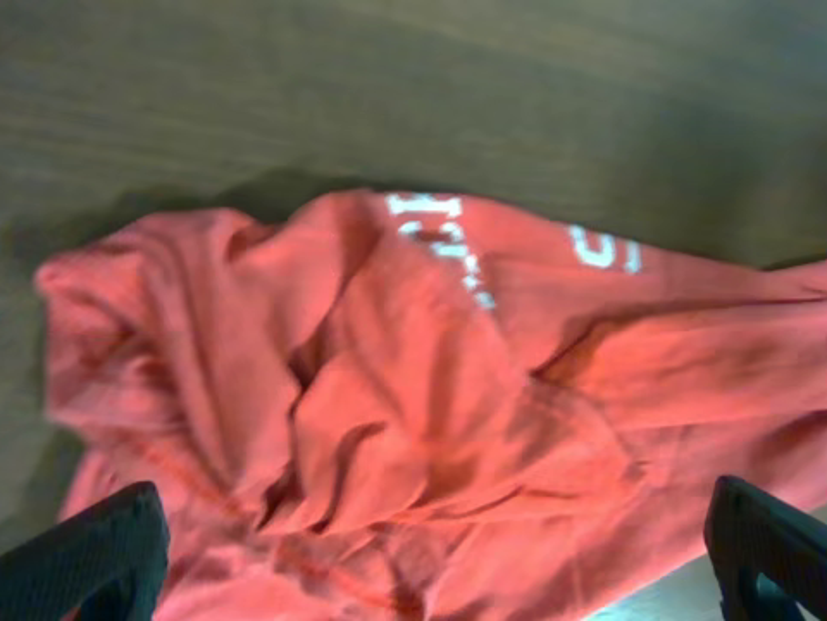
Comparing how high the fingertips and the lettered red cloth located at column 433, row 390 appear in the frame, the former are lower.
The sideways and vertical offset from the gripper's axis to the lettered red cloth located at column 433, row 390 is 0.002 m left and 0.068 m down.
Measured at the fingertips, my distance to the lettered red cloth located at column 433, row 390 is 0.153 m.
